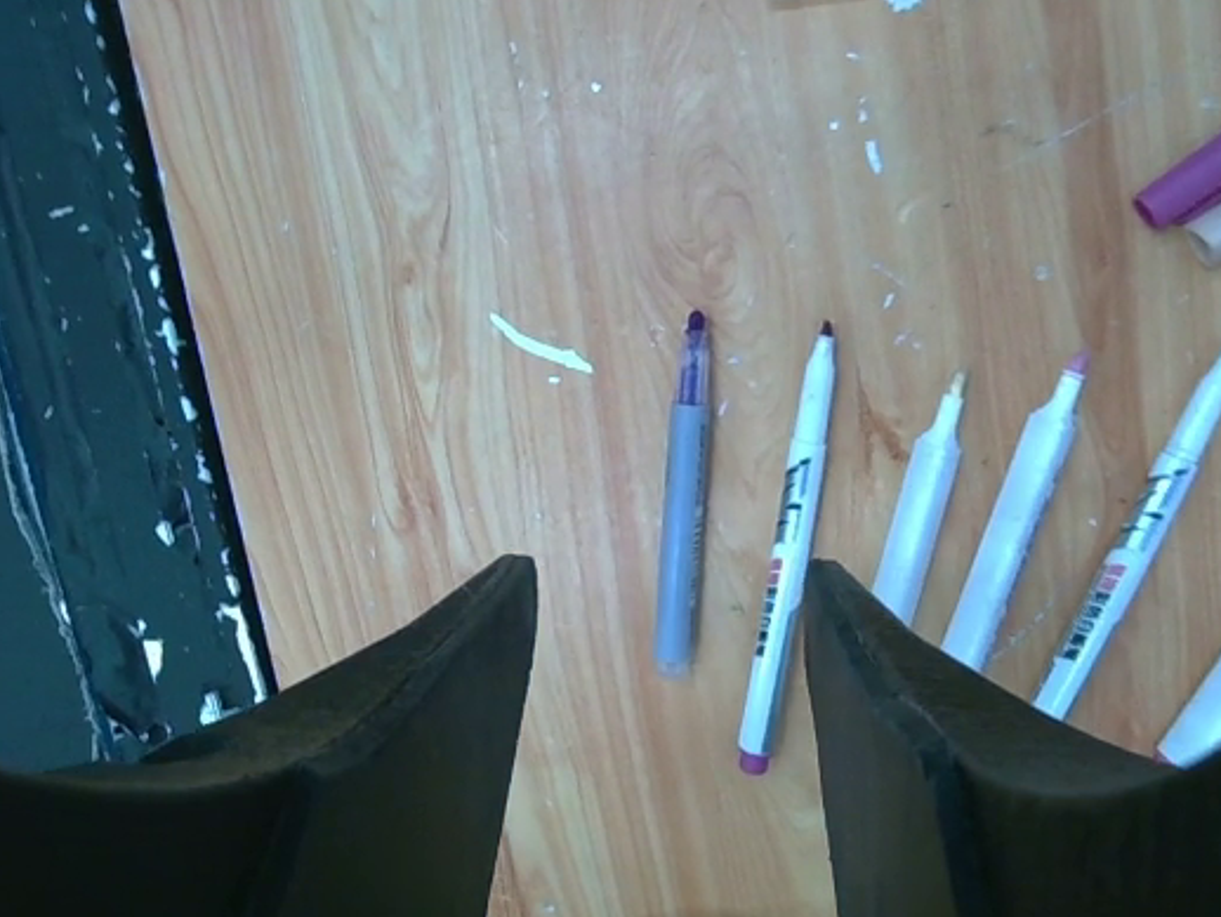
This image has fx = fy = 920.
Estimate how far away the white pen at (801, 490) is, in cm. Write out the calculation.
True size ≈ 13.2 cm
Edge pixels: (752, 774), (831, 323)
Apparent size = sqrt((831 - 752)^2 + (774 - 323)^2) = 458 px
Depth = focal length * true size / apparent size = 920 * 13.2 / 458 = 26.5 cm
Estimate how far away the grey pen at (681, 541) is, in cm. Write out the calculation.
True size ≈ 10.5 cm
Edge pixels: (673, 675), (697, 311)
Apparent size = sqrt((697 - 673)^2 + (675 - 311)^2) = 365 px
Depth = focal length * true size / apparent size = 920 * 10.5 / 365 = 26.5 cm
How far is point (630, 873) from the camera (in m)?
0.291
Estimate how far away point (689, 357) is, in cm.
25.4
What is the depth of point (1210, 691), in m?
0.248
